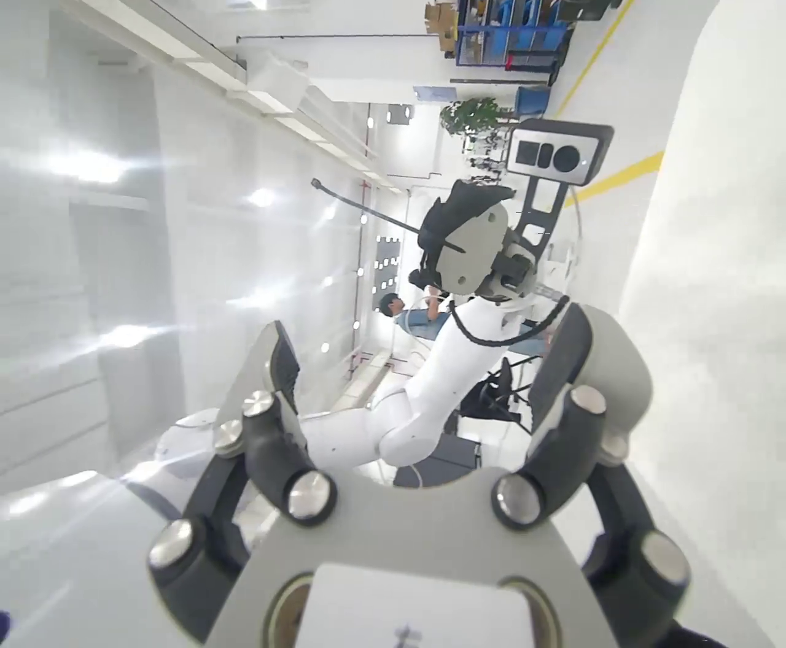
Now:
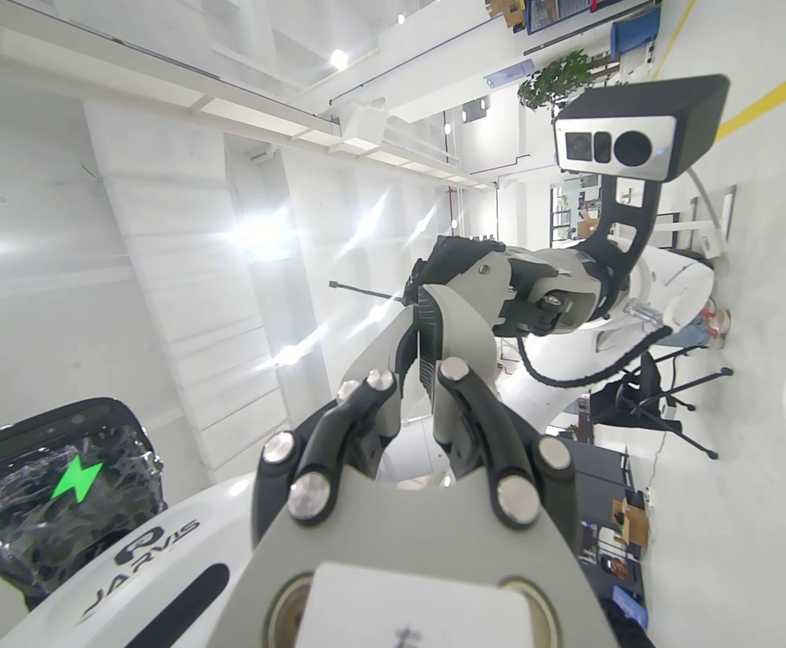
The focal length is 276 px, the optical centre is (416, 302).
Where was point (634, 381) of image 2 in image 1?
[495, 382]
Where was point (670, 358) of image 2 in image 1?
[520, 364]
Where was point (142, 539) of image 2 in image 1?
out of view
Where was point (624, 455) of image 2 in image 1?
[478, 444]
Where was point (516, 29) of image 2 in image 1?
[447, 55]
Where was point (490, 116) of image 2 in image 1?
[412, 126]
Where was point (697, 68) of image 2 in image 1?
hidden
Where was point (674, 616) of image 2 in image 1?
hidden
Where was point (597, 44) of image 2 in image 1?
[505, 99]
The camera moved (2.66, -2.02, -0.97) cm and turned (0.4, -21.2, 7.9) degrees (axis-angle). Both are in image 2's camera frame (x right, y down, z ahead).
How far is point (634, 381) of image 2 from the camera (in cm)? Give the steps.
Same point in image 1: (495, 382)
Lens distortion: small
Corrected for the turn = (495, 382) rotated by (-0.4, 21.2, -7.9) degrees = (639, 379)
Parallax in x = 639 − 634 = 5 px, too small to triangulate
Depth ≈ 243.7 cm
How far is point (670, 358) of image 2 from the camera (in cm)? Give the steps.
Same point in image 1: (520, 364)
Lens distortion: small
Corrected for the turn = (520, 364) rotated by (-0.4, 21.2, -7.9) degrees = (674, 355)
Parallax in x = 674 − 670 = 4 px, too small to triangulate
Depth ≈ 275.7 cm
